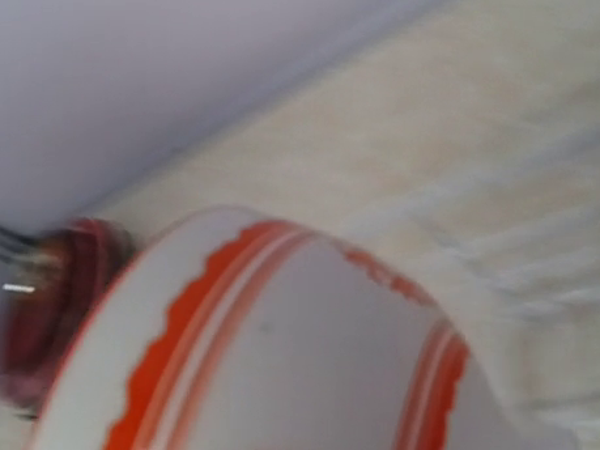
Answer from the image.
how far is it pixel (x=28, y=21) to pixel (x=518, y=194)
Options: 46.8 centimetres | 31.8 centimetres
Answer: 46.8 centimetres
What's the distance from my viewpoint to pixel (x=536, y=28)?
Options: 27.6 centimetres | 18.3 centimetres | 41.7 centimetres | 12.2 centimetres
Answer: 41.7 centimetres
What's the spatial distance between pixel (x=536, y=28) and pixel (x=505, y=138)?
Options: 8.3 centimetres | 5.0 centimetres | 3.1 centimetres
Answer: 8.3 centimetres
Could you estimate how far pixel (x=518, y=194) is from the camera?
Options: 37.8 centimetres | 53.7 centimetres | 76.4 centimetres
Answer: 37.8 centimetres
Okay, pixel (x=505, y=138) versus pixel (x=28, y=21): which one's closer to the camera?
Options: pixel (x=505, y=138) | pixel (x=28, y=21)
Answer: pixel (x=505, y=138)
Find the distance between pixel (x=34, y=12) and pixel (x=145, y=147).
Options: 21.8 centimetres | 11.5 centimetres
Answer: 21.8 centimetres
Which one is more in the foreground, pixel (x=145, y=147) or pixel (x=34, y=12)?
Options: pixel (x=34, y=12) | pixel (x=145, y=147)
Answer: pixel (x=34, y=12)
